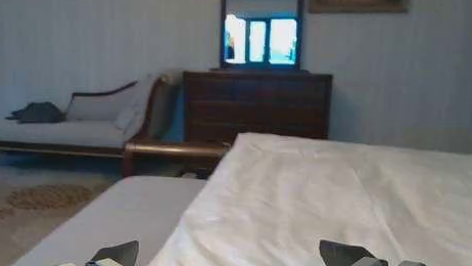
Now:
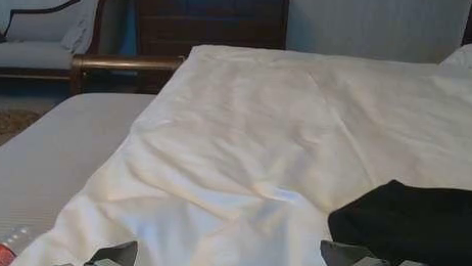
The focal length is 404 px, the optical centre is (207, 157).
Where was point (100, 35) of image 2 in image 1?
[151, 117]
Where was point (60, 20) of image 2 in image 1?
[116, 103]
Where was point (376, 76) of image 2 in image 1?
[421, 172]
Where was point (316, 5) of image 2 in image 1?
[358, 91]
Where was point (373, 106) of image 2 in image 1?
[419, 208]
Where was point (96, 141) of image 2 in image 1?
[145, 227]
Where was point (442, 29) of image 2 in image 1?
out of view
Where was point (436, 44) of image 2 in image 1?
out of view
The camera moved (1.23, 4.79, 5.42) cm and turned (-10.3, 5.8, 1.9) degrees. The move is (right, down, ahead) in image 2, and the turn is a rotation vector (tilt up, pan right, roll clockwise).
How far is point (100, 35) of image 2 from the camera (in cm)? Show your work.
In image 1: (151, 117)
Lens distortion: small
Without the rotation = (151, 117) rotated by (10.3, -5.8, -1.9) degrees = (103, 43)
Parallax in y = 43 − 35 = 8 px, too small to triangulate
Depth by eye ≈ 284.8 cm
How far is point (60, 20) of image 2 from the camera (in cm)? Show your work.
In image 1: (116, 103)
Lens distortion: small
Without the rotation = (116, 103) rotated by (10.3, -5.8, -1.9) degrees = (64, 28)
Parallax in y = 28 − 20 = 8 px, too small to triangulate
Depth by eye ≈ 334.6 cm
